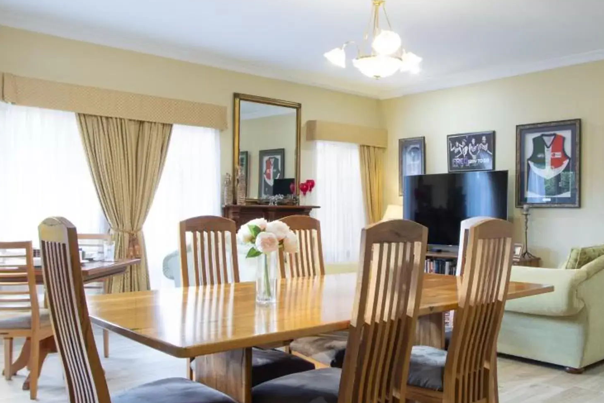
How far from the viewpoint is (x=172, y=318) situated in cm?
214

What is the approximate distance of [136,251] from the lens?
5.78 m

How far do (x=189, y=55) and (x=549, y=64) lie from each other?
3.62 meters

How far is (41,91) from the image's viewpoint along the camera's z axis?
17.6ft

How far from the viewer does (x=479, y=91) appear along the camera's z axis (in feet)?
22.6

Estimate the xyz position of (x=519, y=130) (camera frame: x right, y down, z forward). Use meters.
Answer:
(2.32, -0.75, 6.45)

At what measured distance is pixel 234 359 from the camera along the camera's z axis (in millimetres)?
2182

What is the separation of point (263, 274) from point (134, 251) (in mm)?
3629

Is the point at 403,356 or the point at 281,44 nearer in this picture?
the point at 403,356

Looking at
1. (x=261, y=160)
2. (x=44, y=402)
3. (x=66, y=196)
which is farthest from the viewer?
(x=261, y=160)

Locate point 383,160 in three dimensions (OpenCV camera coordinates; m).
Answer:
(1.05, -0.52, 7.92)

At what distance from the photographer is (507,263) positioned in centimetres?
241

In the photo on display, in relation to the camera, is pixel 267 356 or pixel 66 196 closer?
pixel 267 356

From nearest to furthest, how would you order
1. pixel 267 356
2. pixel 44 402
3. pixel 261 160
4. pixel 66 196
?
pixel 267 356 < pixel 44 402 < pixel 66 196 < pixel 261 160

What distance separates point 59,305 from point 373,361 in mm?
965

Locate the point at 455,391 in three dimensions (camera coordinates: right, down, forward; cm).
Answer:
(58, 71, 231)

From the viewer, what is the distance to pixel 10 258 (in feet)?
12.2

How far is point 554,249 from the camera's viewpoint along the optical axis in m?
6.18

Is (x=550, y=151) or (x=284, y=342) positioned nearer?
(x=284, y=342)

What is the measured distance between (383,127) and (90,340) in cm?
654

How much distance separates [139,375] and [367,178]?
4.30 m

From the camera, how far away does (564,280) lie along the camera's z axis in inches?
147

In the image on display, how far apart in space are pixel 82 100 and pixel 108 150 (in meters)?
0.47
